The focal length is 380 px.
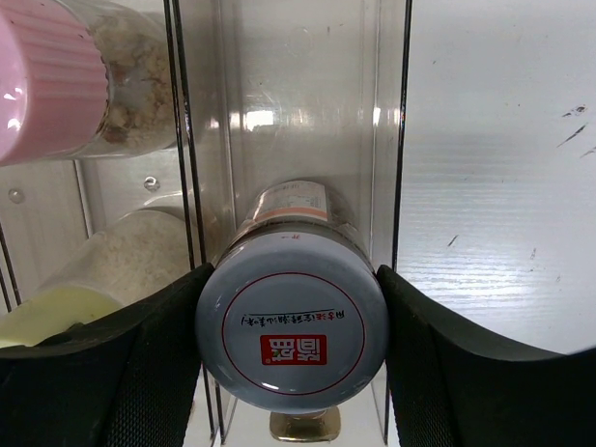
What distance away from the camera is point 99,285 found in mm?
140

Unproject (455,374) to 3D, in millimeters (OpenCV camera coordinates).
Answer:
(28, 26, 65)

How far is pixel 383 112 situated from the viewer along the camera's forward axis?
18.7 cm

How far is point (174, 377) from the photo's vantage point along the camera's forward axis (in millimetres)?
105

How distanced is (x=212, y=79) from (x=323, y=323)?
13.3 centimetres

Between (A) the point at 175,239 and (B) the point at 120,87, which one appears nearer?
(B) the point at 120,87

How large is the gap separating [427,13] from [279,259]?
0.463 ft

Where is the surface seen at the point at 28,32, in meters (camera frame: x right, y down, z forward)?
(-0.060, -0.042, 0.085)

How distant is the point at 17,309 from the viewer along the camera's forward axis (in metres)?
0.126

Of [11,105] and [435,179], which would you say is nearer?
[11,105]

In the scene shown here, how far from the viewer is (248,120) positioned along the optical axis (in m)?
0.191

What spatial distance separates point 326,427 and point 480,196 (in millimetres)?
145

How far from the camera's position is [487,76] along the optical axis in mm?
180

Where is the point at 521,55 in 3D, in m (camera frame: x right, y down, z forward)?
(0.107, -0.080, 0.176)

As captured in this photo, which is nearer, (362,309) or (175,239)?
(362,309)

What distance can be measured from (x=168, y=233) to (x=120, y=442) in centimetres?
13.2

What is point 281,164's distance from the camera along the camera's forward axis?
7.76 inches

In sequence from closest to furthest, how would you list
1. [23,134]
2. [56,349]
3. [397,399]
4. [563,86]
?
[56,349]
[23,134]
[397,399]
[563,86]

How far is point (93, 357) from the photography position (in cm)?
6.7

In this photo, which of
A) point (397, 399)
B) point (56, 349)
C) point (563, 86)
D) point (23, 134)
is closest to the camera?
point (56, 349)

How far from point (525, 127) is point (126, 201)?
0.694ft

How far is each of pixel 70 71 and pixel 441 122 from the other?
159 mm

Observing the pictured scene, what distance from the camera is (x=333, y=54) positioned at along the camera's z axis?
180mm
